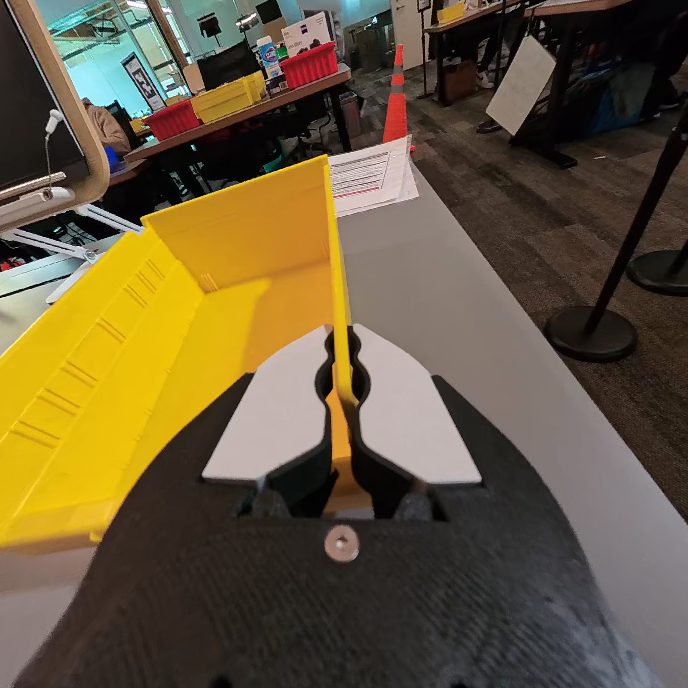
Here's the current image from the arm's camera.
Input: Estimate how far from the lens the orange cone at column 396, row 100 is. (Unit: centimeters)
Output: It's about 245.1 centimeters away.
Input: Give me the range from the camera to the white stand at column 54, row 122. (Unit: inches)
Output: 13.0 inches.
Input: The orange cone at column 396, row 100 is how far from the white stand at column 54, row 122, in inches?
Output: The distance is about 114.1 inches.
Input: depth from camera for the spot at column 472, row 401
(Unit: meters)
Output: I'd estimate 0.185 meters.
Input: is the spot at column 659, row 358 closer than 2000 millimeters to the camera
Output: yes
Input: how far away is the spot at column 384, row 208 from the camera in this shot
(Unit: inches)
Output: That's 16.0 inches.
